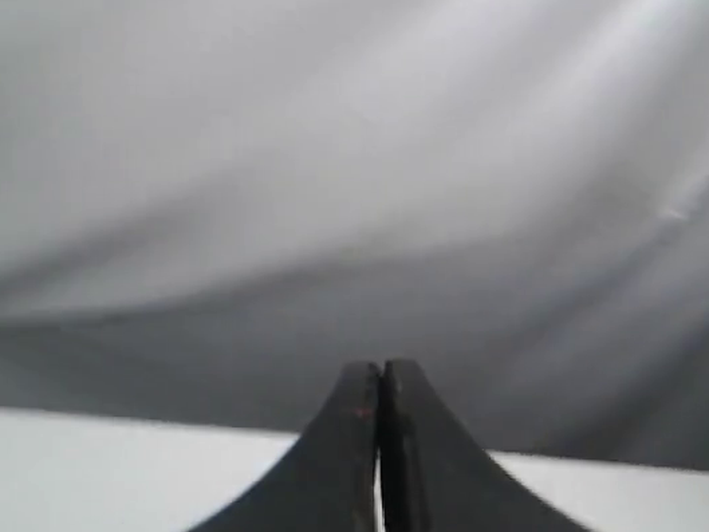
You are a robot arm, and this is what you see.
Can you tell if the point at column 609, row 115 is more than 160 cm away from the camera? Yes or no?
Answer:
No.
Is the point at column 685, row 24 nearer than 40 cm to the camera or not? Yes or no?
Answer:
No.
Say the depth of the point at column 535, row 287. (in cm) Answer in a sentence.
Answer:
Measured from the camera, the point at column 535, row 287 is 97.6 cm away.
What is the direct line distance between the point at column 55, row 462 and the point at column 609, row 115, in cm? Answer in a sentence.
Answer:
distance from the point at column 55, row 462 to the point at column 609, row 115 is roughly 72.2 cm
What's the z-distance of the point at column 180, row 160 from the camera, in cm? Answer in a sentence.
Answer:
The depth of the point at column 180, row 160 is 74.1 cm.
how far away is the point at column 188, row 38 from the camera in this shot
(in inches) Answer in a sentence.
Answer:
The depth of the point at column 188, row 38 is 26.1 in.
